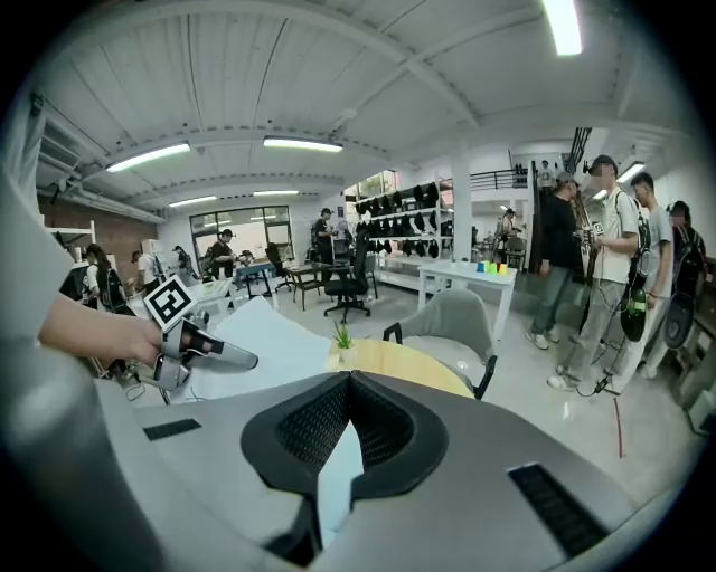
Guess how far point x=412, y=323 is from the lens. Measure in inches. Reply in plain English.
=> Looking through the camera, point x=412, y=323 is about 34.6 in away.
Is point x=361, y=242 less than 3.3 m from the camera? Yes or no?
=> Yes.
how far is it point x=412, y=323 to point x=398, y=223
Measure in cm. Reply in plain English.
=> Straight-line distance, point x=412, y=323 to point x=398, y=223: 243.5 cm.
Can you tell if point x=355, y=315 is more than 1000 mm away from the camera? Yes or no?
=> Yes.
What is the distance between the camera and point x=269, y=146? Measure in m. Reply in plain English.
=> The depth of point x=269, y=146 is 2.299 m.
